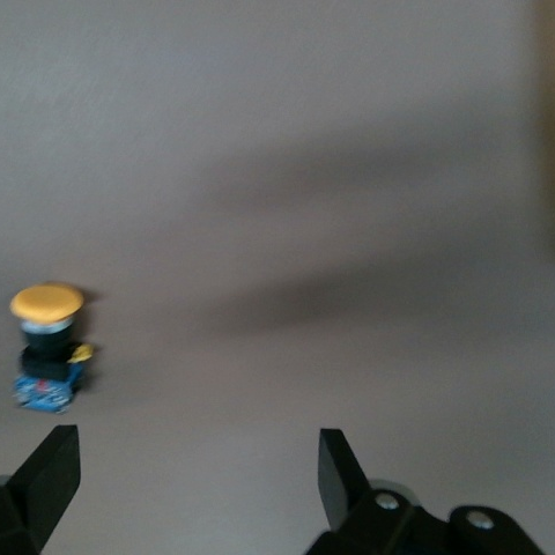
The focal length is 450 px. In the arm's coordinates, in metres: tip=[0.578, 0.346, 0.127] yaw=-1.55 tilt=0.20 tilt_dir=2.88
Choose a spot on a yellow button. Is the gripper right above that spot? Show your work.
Yellow button: pixel (45, 303)
Where the gripper would land: (224, 309)
Error right in the image ~ -0.104 m
Error up in the image ~ 0.014 m
Image right, in the arm's axes = (cos(yaw), sin(yaw)) = (cos(-1.55), sin(-1.55)) = (0.021, -1.000)
Image up, in the arm's axes = (-sin(yaw), cos(yaw)) = (1.000, 0.021)
Move = error right * image right + error up * image up = -0.104 * (0.021, -1.000) + 0.014 * (1.000, 0.021) = (0.012, 0.104) m
Target = tip + move = (0.578, 0.346) + (0.012, 0.104) = (0.590, 0.450) m
Length of the move = sqrt(0.012**2 + 0.104**2) = 0.105 m
Lined up (within 0.02 m)? 0.105 >= 0.02, so no
